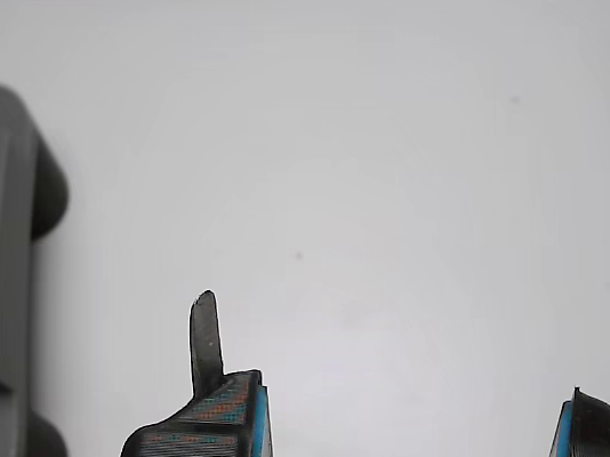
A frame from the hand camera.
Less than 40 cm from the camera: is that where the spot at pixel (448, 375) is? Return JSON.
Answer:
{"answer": true}
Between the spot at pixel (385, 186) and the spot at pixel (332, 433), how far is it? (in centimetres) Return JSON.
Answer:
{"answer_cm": 10.3}
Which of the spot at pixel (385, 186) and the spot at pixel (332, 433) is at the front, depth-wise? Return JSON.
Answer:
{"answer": "spot at pixel (332, 433)"}
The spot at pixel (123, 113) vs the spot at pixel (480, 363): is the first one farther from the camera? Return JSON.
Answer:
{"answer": true}
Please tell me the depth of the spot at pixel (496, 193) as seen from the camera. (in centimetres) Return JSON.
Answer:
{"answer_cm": 31.5}
